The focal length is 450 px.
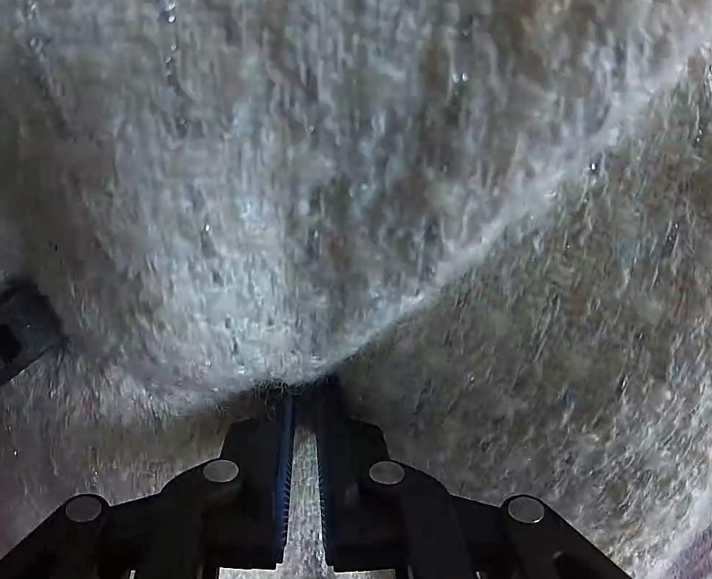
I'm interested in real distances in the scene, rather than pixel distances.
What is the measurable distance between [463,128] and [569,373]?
54mm

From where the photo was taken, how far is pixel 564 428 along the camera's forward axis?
8.7 cm

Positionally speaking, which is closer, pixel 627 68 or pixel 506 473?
pixel 627 68

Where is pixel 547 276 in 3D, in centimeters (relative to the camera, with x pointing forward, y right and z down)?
(8.4, 3.8, -0.2)

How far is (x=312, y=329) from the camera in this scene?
3.90 inches

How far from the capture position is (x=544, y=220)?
84mm

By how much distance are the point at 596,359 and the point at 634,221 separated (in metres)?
0.03

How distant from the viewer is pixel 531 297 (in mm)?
85

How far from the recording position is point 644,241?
0.251 feet

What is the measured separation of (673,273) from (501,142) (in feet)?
0.15

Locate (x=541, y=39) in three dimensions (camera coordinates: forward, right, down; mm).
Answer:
(70, 36, -46)

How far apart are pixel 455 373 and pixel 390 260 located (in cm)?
2.8

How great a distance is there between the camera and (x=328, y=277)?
9.6 centimetres

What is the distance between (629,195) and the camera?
0.08 meters

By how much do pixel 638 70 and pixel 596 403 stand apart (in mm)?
68

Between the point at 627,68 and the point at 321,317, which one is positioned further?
the point at 321,317

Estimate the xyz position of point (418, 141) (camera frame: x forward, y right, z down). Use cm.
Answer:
(8.5, 1.3, -2.9)

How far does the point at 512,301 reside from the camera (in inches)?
3.42

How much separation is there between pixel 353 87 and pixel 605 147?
0.05 metres

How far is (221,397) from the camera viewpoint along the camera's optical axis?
0.365ft
